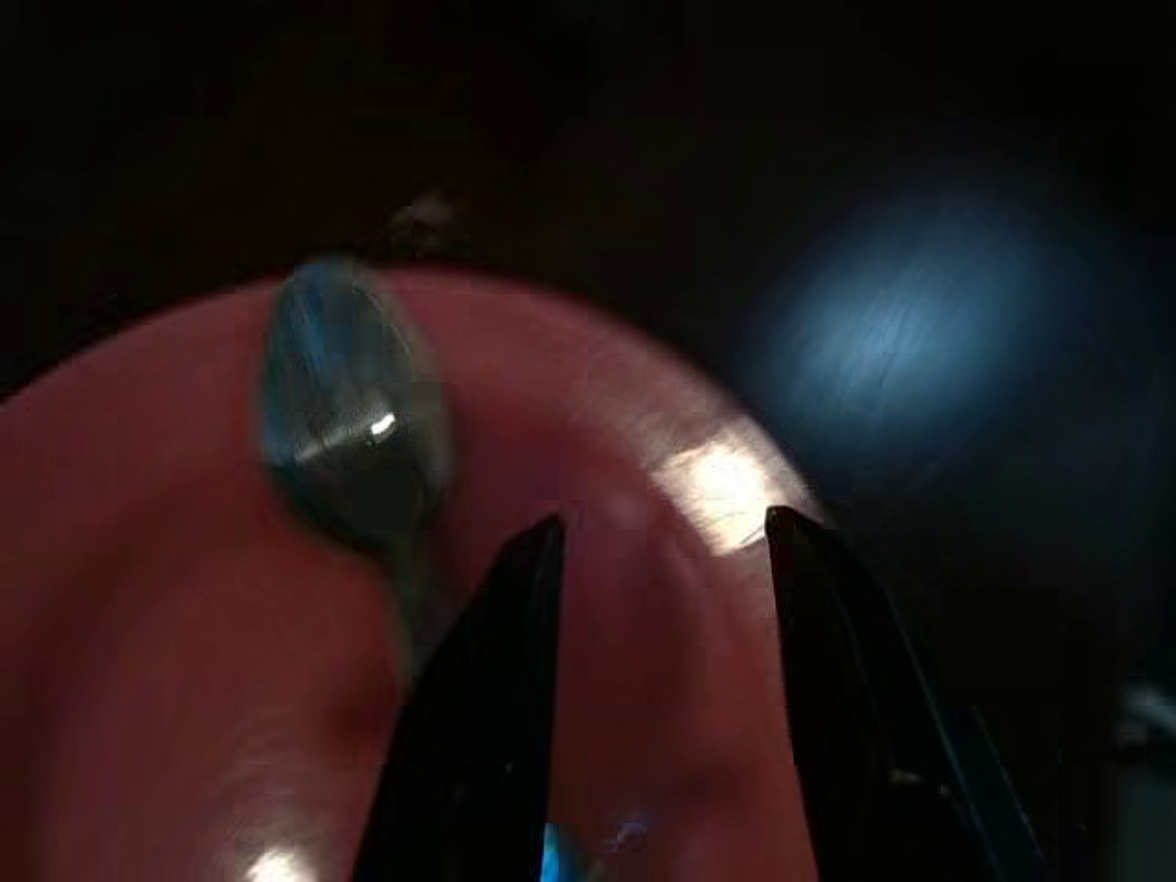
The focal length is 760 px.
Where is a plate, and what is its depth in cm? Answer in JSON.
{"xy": [203, 689], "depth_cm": 14.9}
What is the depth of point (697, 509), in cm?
17.2
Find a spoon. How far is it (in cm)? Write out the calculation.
Position in the image: (357, 445)
Endpoints: (267, 467), (452, 467)
Apparent size = 452 - 267 = 185 px
Actual size ≈ 3.7 cm
Distance = focal length · actual size / apparent size = 760 · 3.7 / 185 = 15.2 cm
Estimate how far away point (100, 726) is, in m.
0.143
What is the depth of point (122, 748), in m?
0.143
